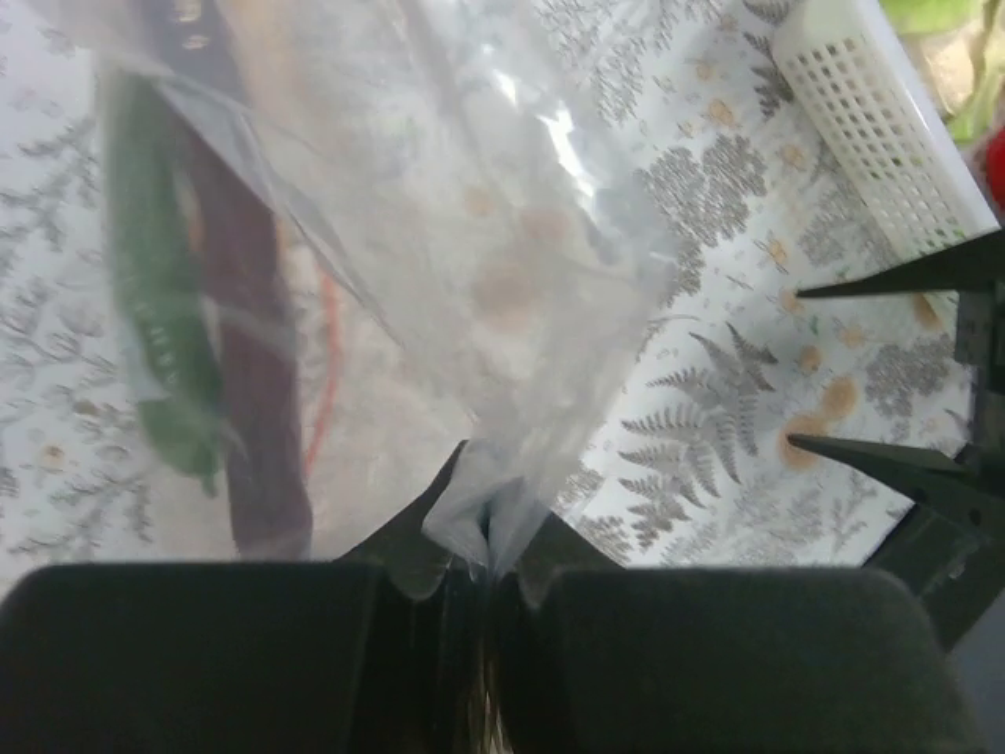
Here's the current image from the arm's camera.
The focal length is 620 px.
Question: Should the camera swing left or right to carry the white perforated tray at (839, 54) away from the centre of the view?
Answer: left

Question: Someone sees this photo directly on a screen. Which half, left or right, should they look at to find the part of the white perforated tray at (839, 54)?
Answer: right

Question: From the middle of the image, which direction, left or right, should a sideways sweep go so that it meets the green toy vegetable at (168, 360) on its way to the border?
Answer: left

